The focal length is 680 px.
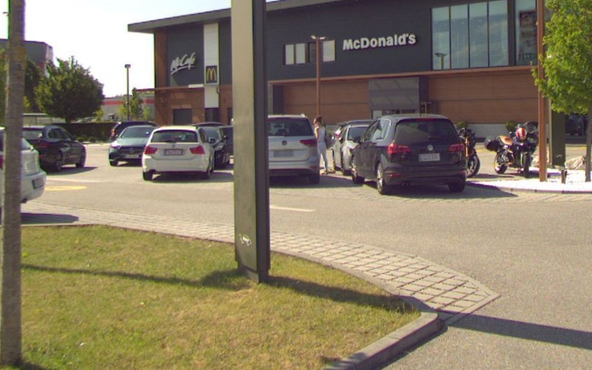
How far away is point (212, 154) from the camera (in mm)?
20242

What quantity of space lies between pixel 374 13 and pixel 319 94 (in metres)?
6.73

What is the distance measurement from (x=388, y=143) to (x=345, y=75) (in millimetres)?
29619

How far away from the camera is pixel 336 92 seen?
147 feet

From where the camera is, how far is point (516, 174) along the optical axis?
17102mm

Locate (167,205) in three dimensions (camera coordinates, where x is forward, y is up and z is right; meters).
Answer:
(12.23, -0.32, -2.23)

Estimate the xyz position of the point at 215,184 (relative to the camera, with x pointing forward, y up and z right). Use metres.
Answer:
(16.58, 0.03, -1.91)

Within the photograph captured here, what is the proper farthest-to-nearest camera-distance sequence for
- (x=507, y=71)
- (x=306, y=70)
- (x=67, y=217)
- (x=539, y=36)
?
(x=306, y=70) > (x=507, y=71) > (x=539, y=36) > (x=67, y=217)

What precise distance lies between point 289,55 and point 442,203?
122ft

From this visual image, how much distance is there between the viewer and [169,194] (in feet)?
46.3

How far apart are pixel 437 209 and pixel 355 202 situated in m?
1.73

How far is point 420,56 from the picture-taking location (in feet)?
133

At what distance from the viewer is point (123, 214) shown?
36.7 ft

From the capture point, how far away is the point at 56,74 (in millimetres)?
55378

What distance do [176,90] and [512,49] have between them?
28534mm

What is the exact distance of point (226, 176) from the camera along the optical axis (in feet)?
64.4

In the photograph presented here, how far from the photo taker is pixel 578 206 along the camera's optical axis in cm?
1091

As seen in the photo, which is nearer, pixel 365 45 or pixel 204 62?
pixel 365 45

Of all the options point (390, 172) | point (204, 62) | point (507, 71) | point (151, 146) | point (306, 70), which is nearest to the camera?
point (390, 172)

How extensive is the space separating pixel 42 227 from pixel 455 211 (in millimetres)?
5958

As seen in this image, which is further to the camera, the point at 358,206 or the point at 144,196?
the point at 144,196

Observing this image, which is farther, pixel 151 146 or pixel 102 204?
pixel 151 146

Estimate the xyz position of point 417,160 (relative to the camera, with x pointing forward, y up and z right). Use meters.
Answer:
(13.00, 0.44, 2.34)
